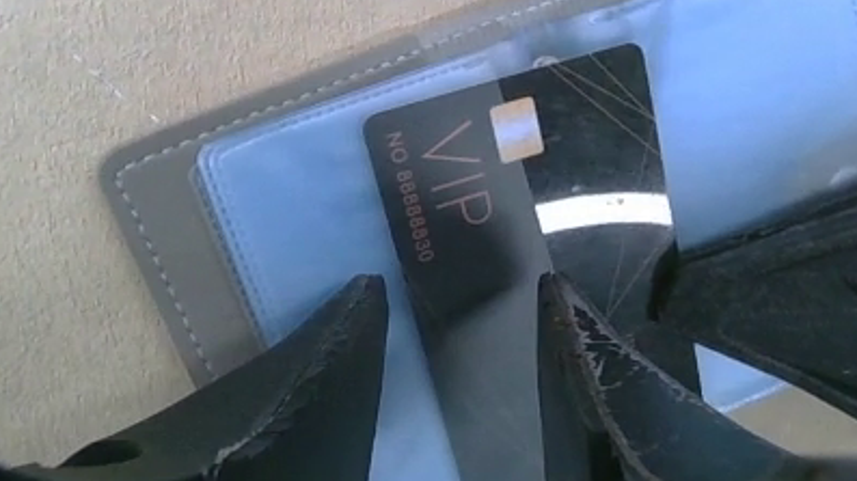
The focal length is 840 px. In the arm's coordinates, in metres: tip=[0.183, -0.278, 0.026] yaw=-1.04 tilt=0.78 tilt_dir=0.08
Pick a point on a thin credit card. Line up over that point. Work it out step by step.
Thin credit card: pixel (517, 177)
Going straight down, the gripper lands at: (443, 280)
Gap right in the image ~ 0.014 m
Gap up in the image ~ 0.018 m
Image right, in the arm's axes = (cos(yaw), sin(yaw)) = (cos(-1.04), sin(-1.04)) = (0.506, -0.862)
Image up, in the arm's axes = (-sin(yaw), cos(yaw)) = (0.862, 0.506)
Move = gap right * image right + gap up * image up = 0.014 * (0.506, -0.862) + 0.018 * (0.862, 0.506) = (0.023, -0.003) m
New position = tip + move = (0.183, -0.278) + (0.023, -0.003) = (0.206, -0.281) m
Length of the move = sqrt(0.023**2 + (-0.003)**2) = 0.023 m
Lined up before moving (within 0.02 m)? 0.023 >= 0.02, so no
